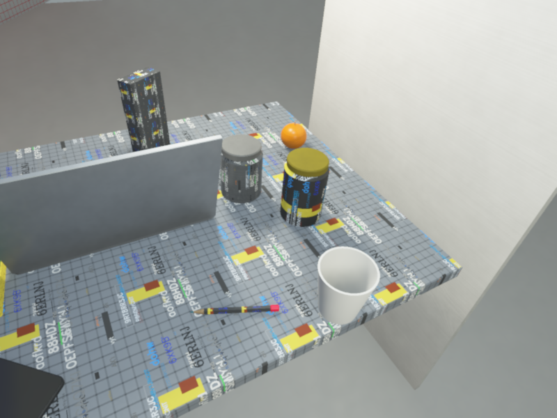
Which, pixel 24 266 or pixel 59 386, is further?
pixel 24 266

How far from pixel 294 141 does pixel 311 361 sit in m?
0.731

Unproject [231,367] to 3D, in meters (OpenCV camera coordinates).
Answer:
(-0.066, 0.223, 0.538)

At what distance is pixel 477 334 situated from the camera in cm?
135.7

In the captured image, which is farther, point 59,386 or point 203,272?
point 203,272

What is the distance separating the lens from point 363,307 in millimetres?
627

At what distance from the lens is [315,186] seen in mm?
687

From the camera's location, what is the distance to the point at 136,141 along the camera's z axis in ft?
2.844

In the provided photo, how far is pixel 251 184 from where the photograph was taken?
769mm

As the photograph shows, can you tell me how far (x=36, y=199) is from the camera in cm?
51.7

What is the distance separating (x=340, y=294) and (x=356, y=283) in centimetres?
9.3

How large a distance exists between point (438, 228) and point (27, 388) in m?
0.848

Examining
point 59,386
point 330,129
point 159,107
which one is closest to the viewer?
point 59,386

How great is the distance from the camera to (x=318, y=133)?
4.161ft

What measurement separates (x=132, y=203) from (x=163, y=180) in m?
0.065

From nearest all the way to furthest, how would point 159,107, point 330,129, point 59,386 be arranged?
point 59,386 → point 159,107 → point 330,129

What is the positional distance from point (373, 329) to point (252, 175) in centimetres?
82.1

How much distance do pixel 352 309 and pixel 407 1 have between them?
66.7 centimetres

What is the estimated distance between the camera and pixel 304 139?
3.106 ft

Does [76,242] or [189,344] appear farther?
[76,242]

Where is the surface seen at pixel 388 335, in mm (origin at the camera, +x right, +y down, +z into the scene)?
(355, 409, 1238)

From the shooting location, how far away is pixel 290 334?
22.91 inches

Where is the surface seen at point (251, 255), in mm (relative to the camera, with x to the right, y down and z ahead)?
(-49, 84, 696)
